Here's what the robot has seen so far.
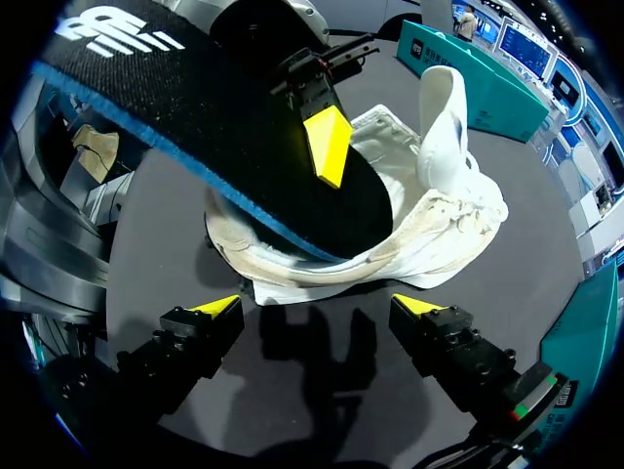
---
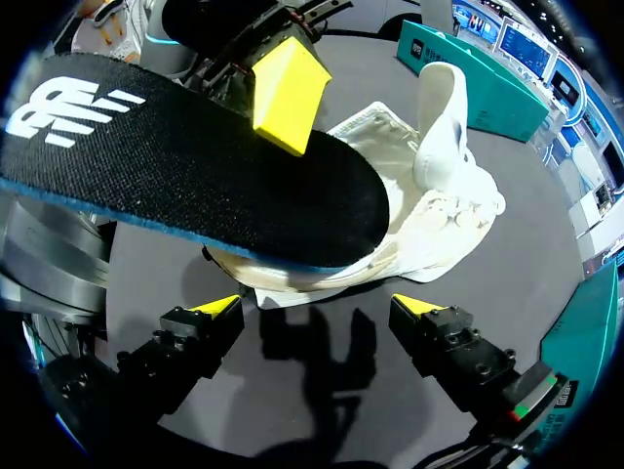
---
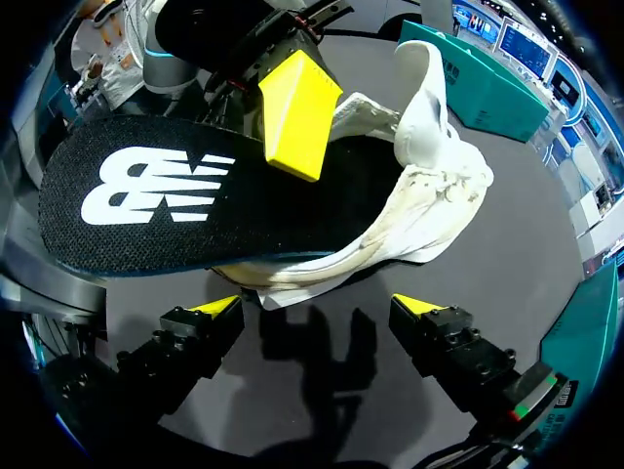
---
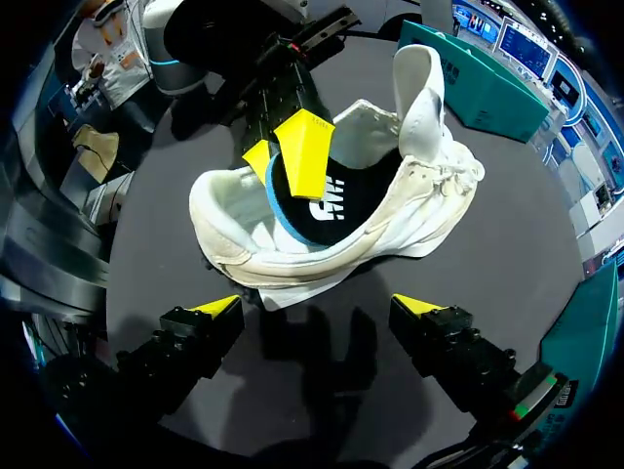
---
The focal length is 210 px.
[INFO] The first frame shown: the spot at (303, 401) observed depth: 13.3 centimeters
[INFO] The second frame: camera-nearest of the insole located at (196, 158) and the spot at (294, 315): The insole located at (196, 158)
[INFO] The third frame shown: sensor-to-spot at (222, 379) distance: 13.9 centimeters
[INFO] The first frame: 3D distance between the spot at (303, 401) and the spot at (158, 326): 16.8 centimeters
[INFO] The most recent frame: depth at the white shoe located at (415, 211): 11.8 centimeters
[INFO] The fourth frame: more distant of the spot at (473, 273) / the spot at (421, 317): The spot at (473, 273)
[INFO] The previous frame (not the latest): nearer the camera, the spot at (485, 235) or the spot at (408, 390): The spot at (408, 390)
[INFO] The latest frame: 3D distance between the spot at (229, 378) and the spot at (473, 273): 27.5 centimeters
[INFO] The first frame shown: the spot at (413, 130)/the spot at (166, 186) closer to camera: The spot at (166, 186)
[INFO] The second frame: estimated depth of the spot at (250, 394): 13.4 centimeters
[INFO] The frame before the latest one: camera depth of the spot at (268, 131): 6.6 centimeters
